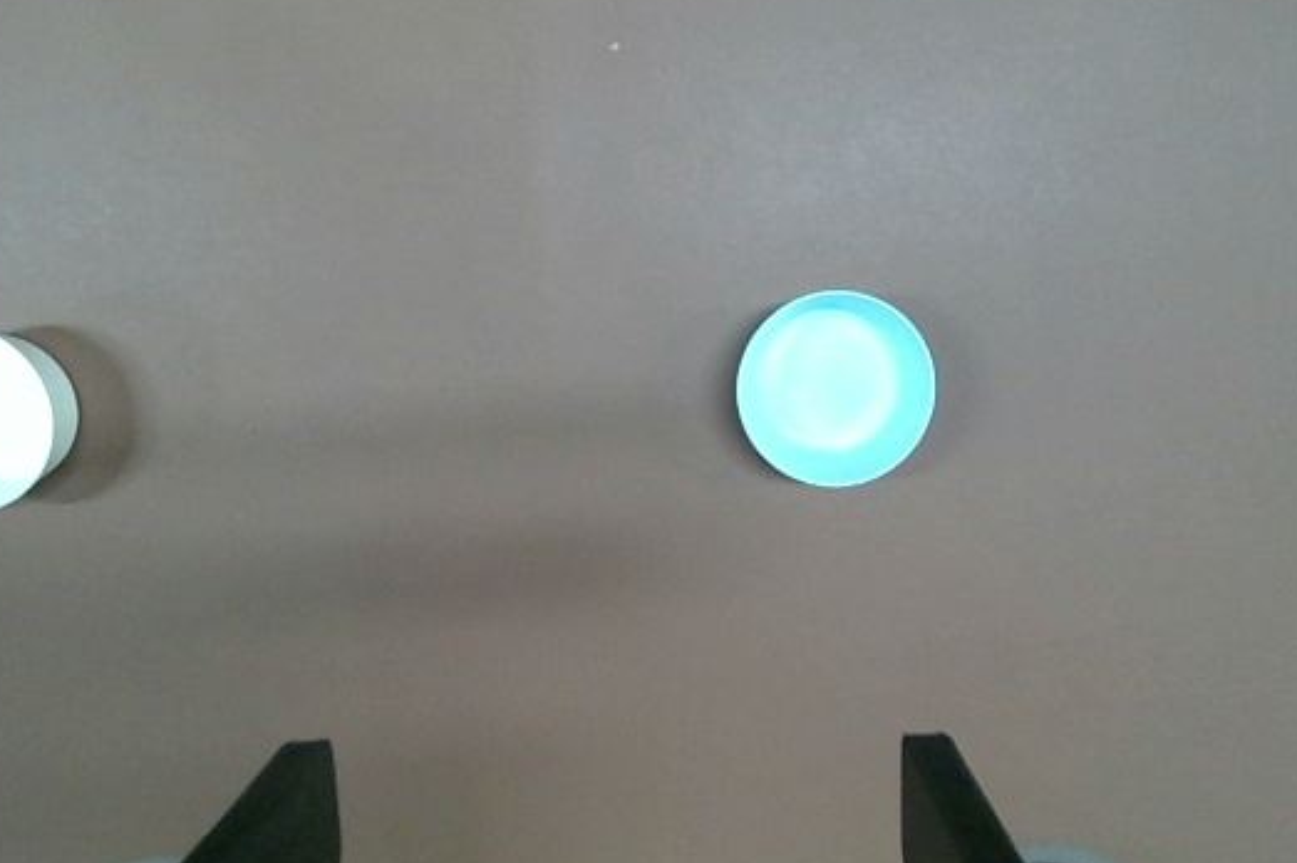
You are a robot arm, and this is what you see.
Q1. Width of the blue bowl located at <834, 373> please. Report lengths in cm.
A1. About 12.2 centimetres

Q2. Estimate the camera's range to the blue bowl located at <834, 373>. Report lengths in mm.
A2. About 617 millimetres

